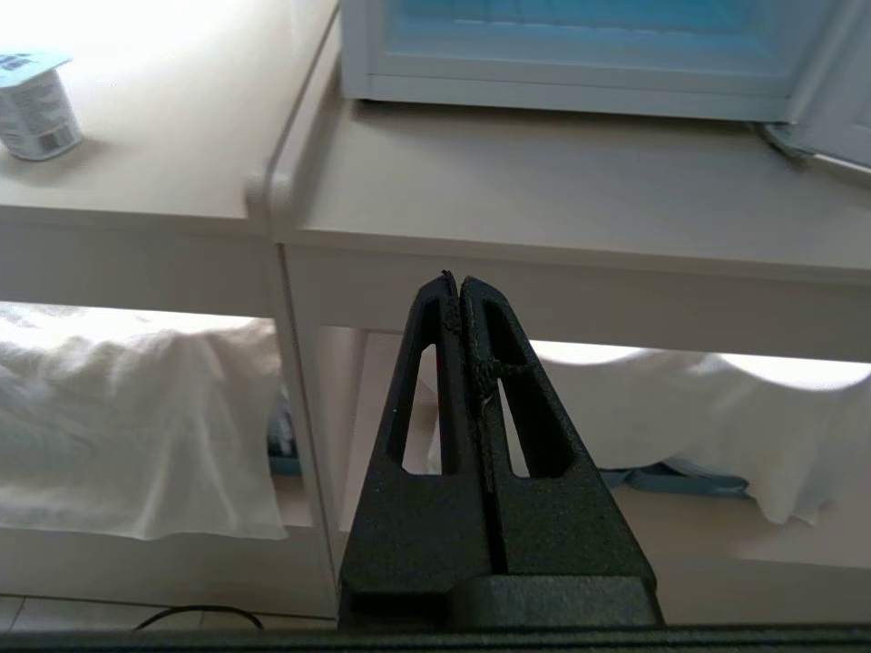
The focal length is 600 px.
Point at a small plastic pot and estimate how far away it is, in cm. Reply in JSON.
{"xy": [27, 109], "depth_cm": 39.8}
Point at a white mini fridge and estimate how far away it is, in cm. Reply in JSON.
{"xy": [571, 82], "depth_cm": 46.5}
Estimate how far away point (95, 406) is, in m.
0.721
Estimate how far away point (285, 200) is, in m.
0.375
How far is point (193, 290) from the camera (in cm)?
44.3
